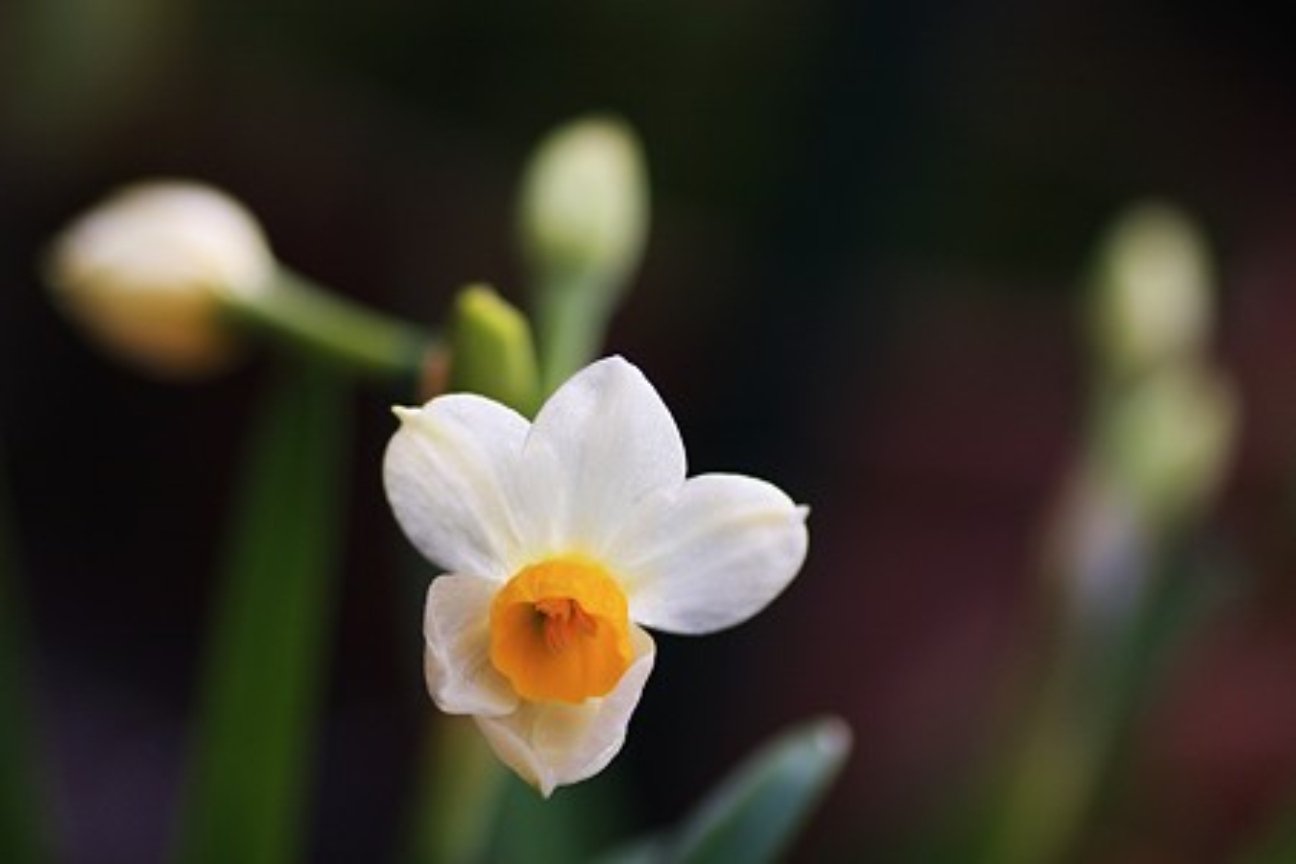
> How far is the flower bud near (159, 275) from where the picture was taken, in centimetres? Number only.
32.4
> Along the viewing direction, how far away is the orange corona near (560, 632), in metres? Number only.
0.243
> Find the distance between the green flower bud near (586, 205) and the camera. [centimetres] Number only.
31.2
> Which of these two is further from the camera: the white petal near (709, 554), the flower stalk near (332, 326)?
flower stalk
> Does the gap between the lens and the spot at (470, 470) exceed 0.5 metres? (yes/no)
no
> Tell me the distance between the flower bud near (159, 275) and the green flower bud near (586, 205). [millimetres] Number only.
45
